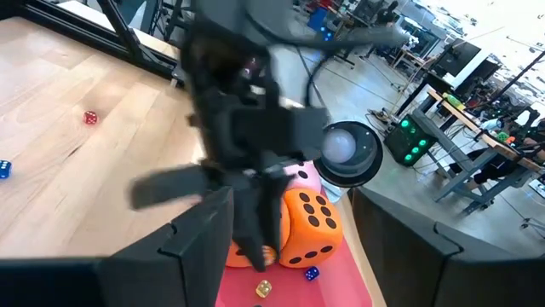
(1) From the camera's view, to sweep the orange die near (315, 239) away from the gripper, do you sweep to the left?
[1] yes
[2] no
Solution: [2]
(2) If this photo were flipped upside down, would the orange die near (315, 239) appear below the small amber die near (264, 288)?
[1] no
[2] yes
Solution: [2]
